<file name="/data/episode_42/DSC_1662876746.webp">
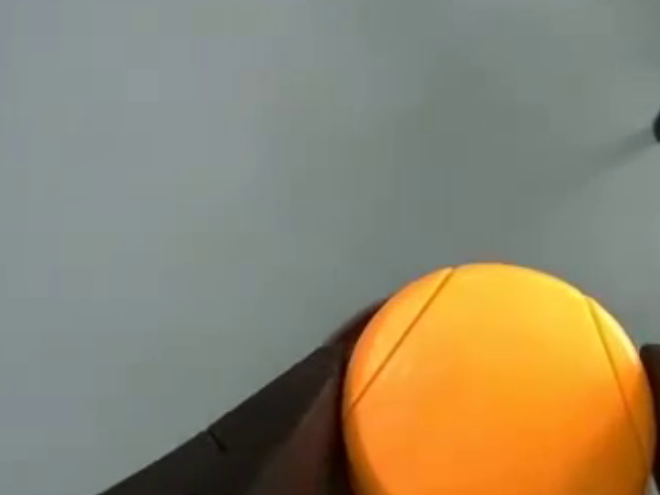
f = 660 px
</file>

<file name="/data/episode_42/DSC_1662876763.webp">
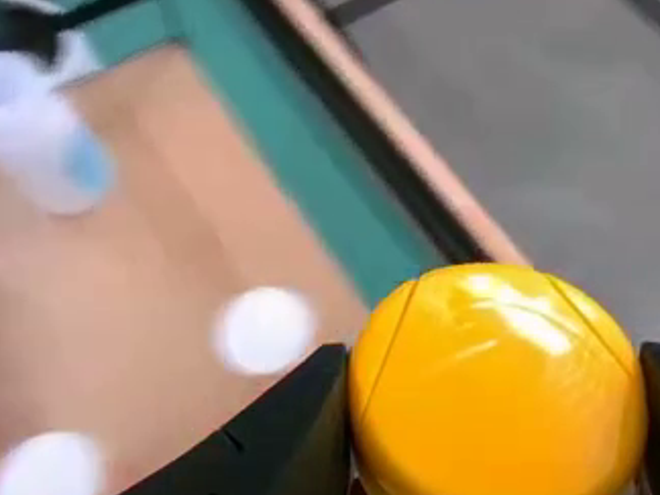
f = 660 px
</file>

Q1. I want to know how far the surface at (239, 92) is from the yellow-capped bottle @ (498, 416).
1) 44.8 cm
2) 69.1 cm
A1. 1) 44.8 cm

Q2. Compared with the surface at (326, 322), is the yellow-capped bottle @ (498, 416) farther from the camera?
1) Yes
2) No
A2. 2) No

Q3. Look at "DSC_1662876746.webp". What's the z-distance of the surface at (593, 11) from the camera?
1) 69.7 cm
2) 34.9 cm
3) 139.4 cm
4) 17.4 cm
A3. 2) 34.9 cm

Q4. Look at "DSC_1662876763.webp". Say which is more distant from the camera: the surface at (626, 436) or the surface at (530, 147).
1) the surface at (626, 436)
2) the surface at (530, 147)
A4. 2) the surface at (530, 147)

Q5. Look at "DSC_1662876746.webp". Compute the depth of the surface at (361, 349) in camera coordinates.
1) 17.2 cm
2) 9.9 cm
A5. 2) 9.9 cm

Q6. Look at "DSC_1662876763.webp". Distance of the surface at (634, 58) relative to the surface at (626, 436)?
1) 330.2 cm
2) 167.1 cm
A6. 2) 167.1 cm

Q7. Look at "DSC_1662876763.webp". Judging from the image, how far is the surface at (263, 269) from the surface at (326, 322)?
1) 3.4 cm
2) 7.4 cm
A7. 1) 3.4 cm

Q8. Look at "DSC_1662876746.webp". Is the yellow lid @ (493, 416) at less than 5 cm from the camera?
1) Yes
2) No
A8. 2) No

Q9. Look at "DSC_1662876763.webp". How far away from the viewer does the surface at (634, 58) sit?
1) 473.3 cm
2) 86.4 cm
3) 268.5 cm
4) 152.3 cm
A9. 4) 152.3 cm

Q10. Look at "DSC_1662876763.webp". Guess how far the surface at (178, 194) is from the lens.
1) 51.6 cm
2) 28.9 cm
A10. 2) 28.9 cm

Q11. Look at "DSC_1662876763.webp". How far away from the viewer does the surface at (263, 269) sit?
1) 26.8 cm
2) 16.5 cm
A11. 1) 26.8 cm

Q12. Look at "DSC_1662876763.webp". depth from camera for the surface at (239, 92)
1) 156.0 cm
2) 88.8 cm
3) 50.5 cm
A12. 3) 50.5 cm

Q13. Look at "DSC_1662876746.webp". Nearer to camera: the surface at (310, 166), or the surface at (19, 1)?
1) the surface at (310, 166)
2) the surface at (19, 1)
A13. 1) the surface at (310, 166)

